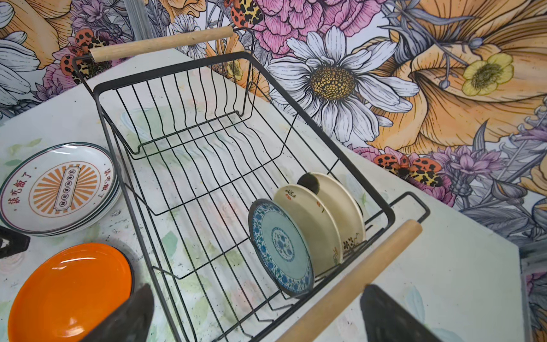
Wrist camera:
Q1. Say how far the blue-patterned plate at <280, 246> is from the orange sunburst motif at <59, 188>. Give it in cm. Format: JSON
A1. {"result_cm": 41.5}

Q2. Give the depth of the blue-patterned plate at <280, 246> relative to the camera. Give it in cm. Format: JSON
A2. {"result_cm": 34.3}

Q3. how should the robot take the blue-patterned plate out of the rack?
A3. grip it gently by the rim and lift it straight up so it doesn't knock the dishes beside it.

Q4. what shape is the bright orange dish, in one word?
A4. round

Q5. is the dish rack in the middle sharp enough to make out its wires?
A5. yes, the rack's wires are clear and easy to make out.

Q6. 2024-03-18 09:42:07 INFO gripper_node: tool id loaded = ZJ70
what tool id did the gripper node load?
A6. it loaded ZJ70

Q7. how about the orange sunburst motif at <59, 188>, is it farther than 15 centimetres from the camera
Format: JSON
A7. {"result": true}

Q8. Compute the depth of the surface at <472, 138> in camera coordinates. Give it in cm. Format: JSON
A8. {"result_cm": 44.5}

